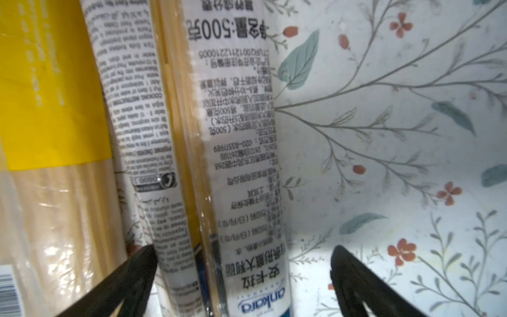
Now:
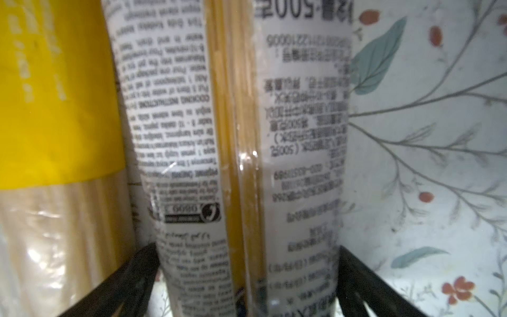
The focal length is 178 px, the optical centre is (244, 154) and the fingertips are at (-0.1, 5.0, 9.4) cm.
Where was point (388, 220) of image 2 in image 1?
[330, 191]
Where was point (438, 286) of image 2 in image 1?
[384, 249]
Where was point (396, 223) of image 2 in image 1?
[337, 194]
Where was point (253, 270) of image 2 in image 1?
[205, 227]
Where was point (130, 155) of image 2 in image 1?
[115, 149]
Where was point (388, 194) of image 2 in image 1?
[327, 168]
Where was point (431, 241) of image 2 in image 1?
[371, 208]
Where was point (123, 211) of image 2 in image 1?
[110, 192]
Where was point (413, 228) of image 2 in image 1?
[353, 197]
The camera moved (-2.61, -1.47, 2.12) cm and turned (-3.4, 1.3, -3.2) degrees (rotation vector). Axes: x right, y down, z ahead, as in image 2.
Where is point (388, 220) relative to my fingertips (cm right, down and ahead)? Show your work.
Match in image 1: (330, 191)
Lens distortion: small
With the camera's turn undone = (330, 191) rotated by (3.4, -1.3, 3.2) degrees = (322, 184)
Shift in x = 322 - 388 = -66 px
Pixels from centre = 322 - 244 = 78 px
Depth = (focal length * move right - pixels from centre * move ahead) / shift = (178 * (-2.61) - 78 * 2.12) / (-66) = (-464.58 - 165.36) / (-66) = -629.94 / (-66) = 9.5 cm
Right of the camera ~ 7.8 cm
Down from the camera ~ 3.3 cm
Offset = (right, down, depth) - fingertips = (7.8, 3.3, 9.5) - (-0.1, 5.0, 9.4) = (7.9, -1.7, 0.1) cm
If I closed now, would that point be between the fingertips? no
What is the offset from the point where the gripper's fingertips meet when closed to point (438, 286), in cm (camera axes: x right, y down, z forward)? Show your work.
Match in image 1: (384, 249)
Lens distortion: small
With the camera's turn undone = (384, 249) rotated by (3.4, -1.3, 3.2) degrees = (369, 242)
Shift in x = 369 - 438 = -69 px
Pixels from centre = 369 - 244 = 125 px
Depth = (focal length * move right - pixels from centre * move ahead) / shift = (178 * (-2.61) - 125 * 2.12) / (-69) = (-464.58 - 265) / (-69) = -729.58 / (-69) = 10.6 cm
Right of the camera ~ 11.6 cm
Down from the camera ~ 7.4 cm
Offset = (right, down, depth) - fingertips = (11.6, 7.4, 10.6) - (-0.1, 5.0, 9.4) = (11.7, 2.4, 1.2) cm
If I closed now, would that point be between the fingertips? no
